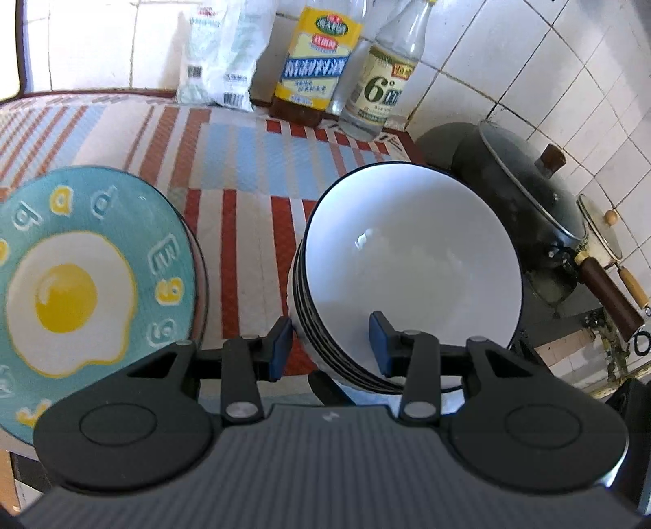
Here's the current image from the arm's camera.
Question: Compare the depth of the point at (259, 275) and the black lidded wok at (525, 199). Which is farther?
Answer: The black lidded wok at (525, 199).

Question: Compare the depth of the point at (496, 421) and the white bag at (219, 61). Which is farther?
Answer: The white bag at (219, 61).

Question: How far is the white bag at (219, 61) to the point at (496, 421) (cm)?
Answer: Approximately 40.6 centimetres.

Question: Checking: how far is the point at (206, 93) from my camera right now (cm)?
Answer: Approximately 32.1 centimetres.

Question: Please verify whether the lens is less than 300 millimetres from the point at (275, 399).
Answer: Yes.

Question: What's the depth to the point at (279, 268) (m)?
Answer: Approximately 0.249 metres.

